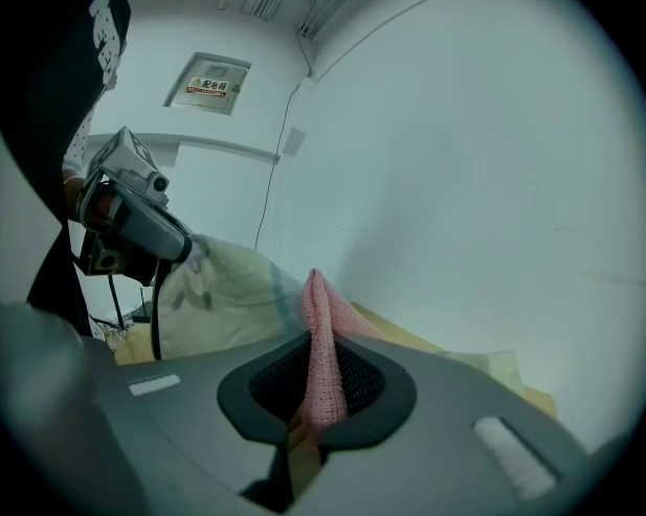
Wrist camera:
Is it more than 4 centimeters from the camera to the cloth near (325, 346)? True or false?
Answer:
true
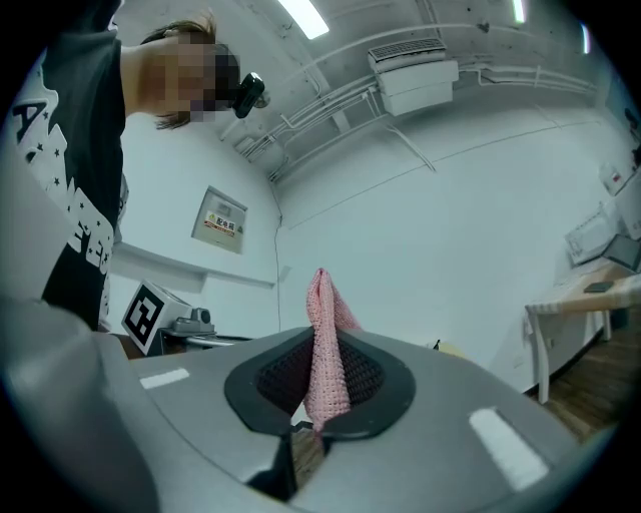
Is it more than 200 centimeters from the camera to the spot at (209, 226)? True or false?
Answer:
false
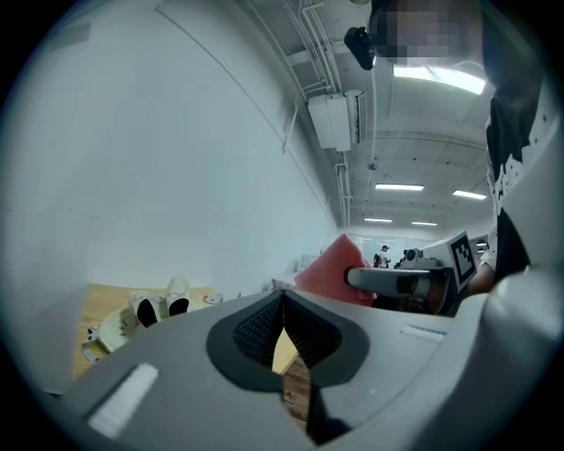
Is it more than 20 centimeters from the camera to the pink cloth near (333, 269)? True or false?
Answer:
false
